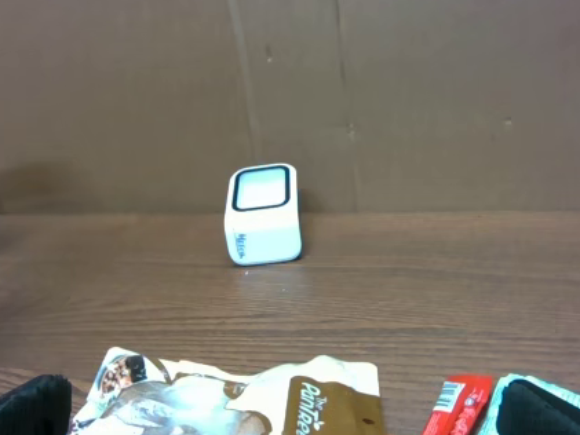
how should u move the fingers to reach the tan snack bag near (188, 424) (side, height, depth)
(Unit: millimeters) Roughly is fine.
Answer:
69 left; 175 down; 153 forward
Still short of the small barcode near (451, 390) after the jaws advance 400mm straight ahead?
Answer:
no
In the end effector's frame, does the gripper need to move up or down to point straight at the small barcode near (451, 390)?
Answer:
down
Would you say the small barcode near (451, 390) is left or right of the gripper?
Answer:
right
